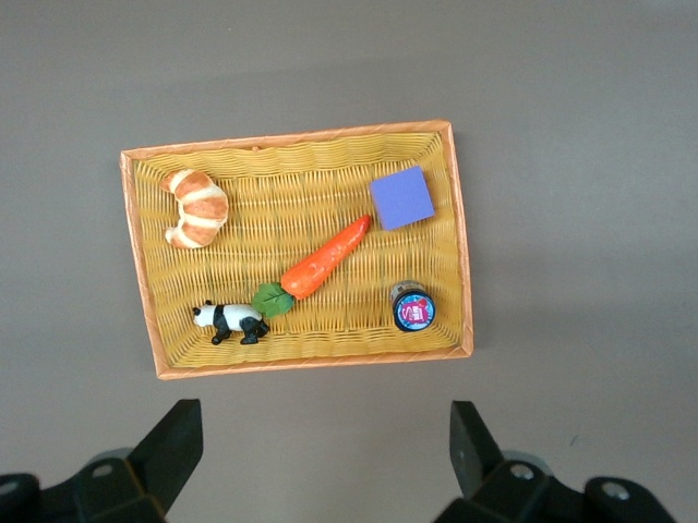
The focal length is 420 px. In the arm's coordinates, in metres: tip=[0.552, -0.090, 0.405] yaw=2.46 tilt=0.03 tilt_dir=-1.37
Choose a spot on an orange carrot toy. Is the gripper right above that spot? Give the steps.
Orange carrot toy: at (301, 280)
Going straight down, the gripper lands at: (352, 292)
Error right in the picture ≈ -0.062 m
Error up in the picture ≈ 0.021 m
Picture right, in the arm's axes = (cos(yaw), sin(yaw)) = (cos(2.46), sin(2.46)) = (-0.777, 0.630)
Picture up, in the arm's axes = (-sin(yaw), cos(yaw)) = (-0.630, -0.777)
Move = error right * picture right + error up * picture up = -0.062 * (-0.777, 0.630) + 0.021 * (-0.630, -0.777) = (0.035, -0.055) m
Target = tip + move = (0.552, -0.090) + (0.035, -0.055) = (0.587, -0.145) m
Distance to move = sqrt(0.035^2 + (-0.055)^2) = 0.065 m
Lined up (within 0.02 m)? 0.065 >= 0.02, so no
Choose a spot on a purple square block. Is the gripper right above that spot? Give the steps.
Purple square block: at (400, 193)
Going straight down, the gripper lands at: (352, 292)
Error right in the picture ≈ 0.060 m
Error up in the picture ≈ 0.123 m
Picture right, in the arm's axes = (cos(yaw), sin(yaw)) = (cos(2.46), sin(2.46)) = (-0.777, 0.630)
Picture up, in the arm's axes = (-sin(yaw), cos(yaw)) = (-0.630, -0.777)
Move = error right * picture right + error up * picture up = 0.060 * (-0.777, 0.630) + 0.123 * (-0.630, -0.777) = (-0.124, -0.058) m
Target = tip + move = (0.552, -0.090) + (-0.124, -0.058) = (0.428, -0.148) m
Distance to move = sqrt((-0.124)^2 + (-0.058)^2) = 0.137 m
Lined up (within 0.02 m)? 0.137 >= 0.02, so no
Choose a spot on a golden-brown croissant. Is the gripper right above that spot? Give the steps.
Golden-brown croissant: at (202, 201)
Going straight down, the gripper lands at: (352, 292)
Error right in the picture ≈ -0.178 m
Error up in the picture ≈ 0.121 m
Picture right, in the arm's axes = (cos(yaw), sin(yaw)) = (cos(2.46), sin(2.46)) = (-0.777, 0.630)
Picture up, in the arm's axes = (-sin(yaw), cos(yaw)) = (-0.630, -0.777)
Move = error right * picture right + error up * picture up = -0.178 * (-0.777, 0.630) + 0.121 * (-0.630, -0.777) = (0.062, -0.206) m
Target = tip + move = (0.552, -0.090) + (0.062, -0.206) = (0.614, -0.296) m
Distance to move = sqrt(0.062^2 + (-0.206)^2) = 0.215 m
Lined up (within 0.02 m)? 0.215 >= 0.02, so no
